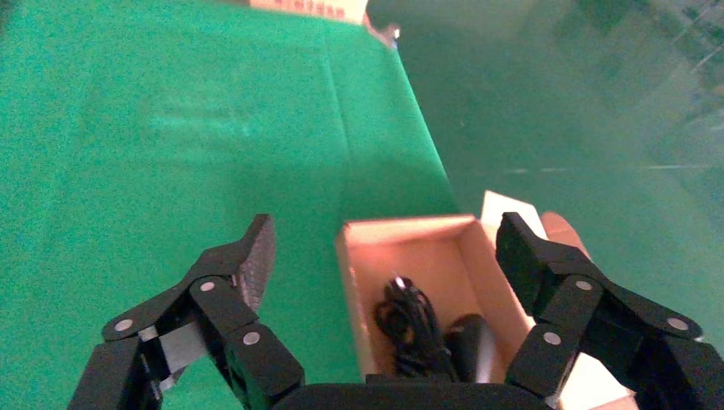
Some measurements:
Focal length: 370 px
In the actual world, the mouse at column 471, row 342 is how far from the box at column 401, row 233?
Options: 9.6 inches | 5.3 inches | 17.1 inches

5.3 inches

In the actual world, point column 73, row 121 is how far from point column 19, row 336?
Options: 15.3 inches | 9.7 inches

9.7 inches

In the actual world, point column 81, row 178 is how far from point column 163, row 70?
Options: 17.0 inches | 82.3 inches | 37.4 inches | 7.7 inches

7.7 inches

